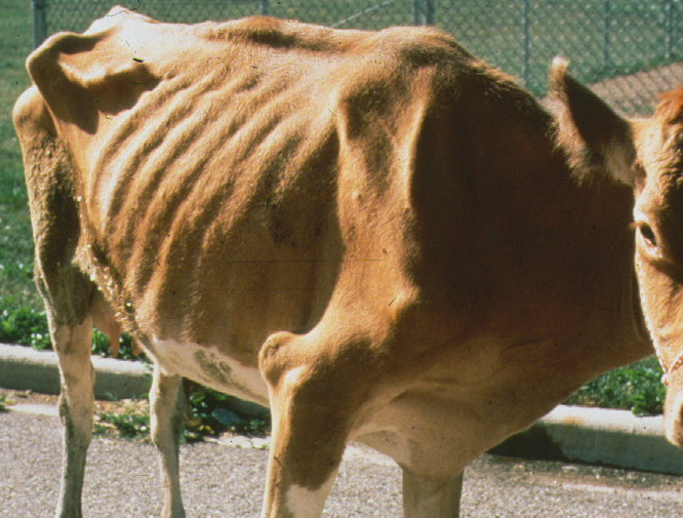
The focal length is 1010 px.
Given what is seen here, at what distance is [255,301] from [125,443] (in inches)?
104

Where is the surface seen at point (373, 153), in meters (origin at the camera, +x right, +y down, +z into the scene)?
(0.09, -0.31, 2.94)

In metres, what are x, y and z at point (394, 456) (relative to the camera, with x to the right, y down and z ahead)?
(0.18, 0.66, 3.37)

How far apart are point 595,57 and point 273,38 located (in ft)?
25.3

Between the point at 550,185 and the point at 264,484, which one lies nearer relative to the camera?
the point at 550,185

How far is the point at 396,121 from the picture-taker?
2960mm

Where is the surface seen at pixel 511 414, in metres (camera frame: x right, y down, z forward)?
(0.51, 0.47, 3.01)

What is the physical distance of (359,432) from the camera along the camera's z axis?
9.87 feet

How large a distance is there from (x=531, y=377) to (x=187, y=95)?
1.57 metres

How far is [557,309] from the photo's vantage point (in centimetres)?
285

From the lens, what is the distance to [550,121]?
115 inches

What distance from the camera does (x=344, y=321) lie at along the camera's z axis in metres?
2.84

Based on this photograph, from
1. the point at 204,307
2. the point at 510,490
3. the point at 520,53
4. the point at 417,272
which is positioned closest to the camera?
the point at 417,272

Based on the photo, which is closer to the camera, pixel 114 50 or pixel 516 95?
pixel 516 95

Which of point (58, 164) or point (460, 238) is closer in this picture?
point (460, 238)

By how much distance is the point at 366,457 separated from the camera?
5.29m

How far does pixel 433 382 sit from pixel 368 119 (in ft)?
2.63

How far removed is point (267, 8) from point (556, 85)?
5934 millimetres

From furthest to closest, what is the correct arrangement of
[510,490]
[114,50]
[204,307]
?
[510,490] > [114,50] > [204,307]

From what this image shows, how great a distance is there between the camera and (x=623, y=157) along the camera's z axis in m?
2.56

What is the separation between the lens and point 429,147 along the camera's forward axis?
285 centimetres

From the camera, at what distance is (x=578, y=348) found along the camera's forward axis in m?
2.90

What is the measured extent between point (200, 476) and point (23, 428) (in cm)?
123
